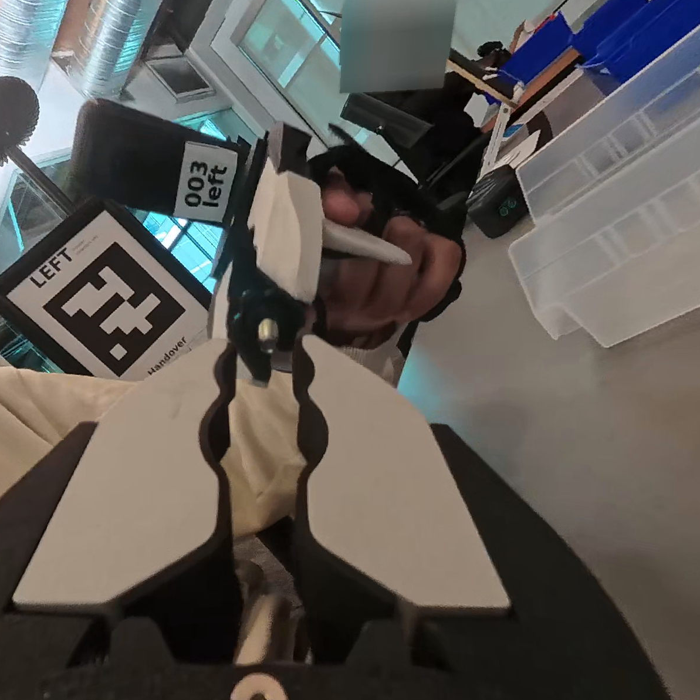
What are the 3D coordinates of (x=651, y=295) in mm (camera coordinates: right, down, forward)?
(178, -31, 333)

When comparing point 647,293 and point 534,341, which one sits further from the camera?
point 534,341

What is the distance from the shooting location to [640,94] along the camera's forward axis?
17.58 inches

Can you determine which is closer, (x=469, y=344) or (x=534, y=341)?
(x=534, y=341)

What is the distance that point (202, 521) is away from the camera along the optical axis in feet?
0.23

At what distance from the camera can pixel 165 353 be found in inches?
27.77

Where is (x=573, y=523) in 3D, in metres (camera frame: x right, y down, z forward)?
(0.109, 0.089, 0.259)

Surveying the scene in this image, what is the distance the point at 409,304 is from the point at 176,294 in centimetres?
56.6

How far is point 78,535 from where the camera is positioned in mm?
63

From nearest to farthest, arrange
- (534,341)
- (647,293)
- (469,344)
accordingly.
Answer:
(647,293)
(534,341)
(469,344)

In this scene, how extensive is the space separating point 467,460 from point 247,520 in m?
0.42

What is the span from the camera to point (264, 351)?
0.470 feet

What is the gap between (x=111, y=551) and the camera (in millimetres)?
62

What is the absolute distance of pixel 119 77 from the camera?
347.0 cm

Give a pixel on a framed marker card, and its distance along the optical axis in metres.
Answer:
(104, 297), 0.671 metres

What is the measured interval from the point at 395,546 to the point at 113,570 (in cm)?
4.1

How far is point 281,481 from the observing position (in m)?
0.46
